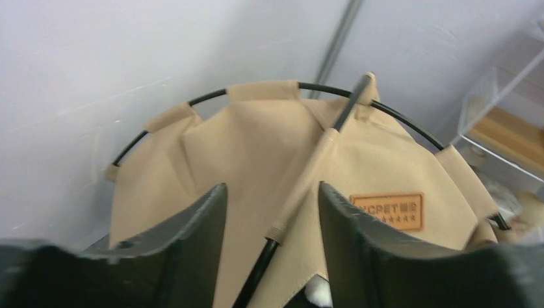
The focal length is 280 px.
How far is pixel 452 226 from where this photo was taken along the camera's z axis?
223 mm

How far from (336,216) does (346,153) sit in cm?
11.9

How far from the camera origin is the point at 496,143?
0.474 m

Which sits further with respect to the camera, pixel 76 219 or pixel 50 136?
pixel 76 219

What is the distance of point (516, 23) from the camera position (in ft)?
1.758

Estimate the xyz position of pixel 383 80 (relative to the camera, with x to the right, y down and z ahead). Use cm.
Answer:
(29.1, -19.2, 72.9)

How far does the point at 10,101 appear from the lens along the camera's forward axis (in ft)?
0.799

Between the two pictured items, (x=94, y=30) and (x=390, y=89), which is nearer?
(x=94, y=30)

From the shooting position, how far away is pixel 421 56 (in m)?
0.652

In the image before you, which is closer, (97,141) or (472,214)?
(472,214)

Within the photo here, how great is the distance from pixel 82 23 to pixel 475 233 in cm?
38.5

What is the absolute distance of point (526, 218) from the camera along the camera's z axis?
1.937 feet

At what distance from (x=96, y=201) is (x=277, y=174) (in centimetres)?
31.3

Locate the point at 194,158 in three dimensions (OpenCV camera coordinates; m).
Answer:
(-0.075, 0.005, 0.271)

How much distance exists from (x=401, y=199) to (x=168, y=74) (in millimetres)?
312

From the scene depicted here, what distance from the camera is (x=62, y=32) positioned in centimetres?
24.3

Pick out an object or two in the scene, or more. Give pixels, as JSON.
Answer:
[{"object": "sleeved pole", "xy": [301, 183]}]

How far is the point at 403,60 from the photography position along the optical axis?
2.229ft
